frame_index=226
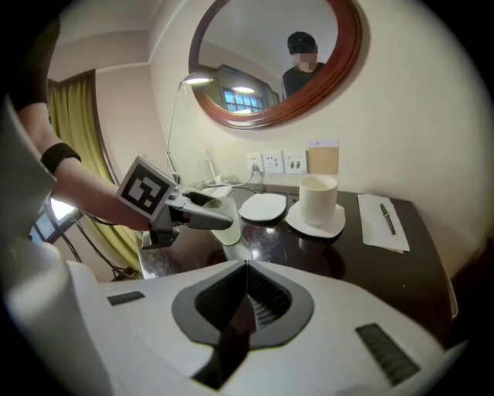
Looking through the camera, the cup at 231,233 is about 238 mm away.
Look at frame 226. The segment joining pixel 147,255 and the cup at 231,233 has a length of 301 mm.
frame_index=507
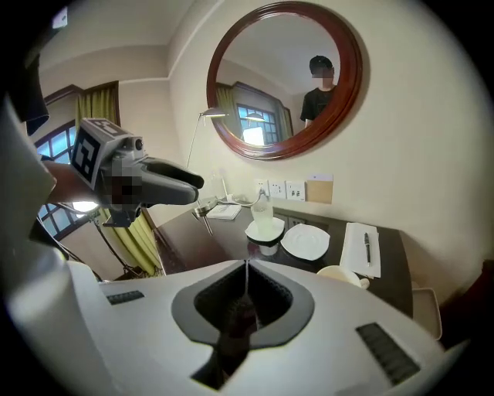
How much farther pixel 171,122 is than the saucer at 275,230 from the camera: 612 mm.
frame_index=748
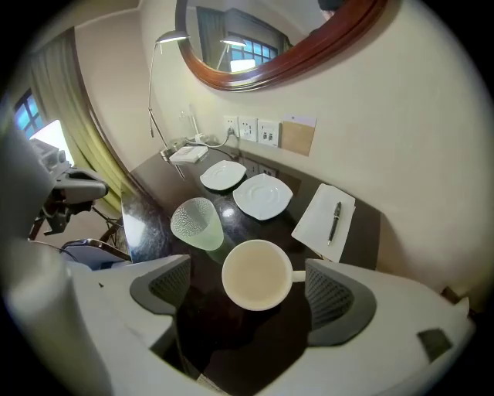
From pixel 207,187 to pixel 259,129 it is 274 mm.
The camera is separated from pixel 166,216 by 297 mm.
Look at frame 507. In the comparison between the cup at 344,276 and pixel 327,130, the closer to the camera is the cup at 344,276.
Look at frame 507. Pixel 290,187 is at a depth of 502 mm.
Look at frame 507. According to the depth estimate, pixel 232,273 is 82 mm from the camera.
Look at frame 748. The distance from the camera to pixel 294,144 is 337 mm.
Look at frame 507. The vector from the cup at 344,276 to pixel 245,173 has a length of 628 mm.
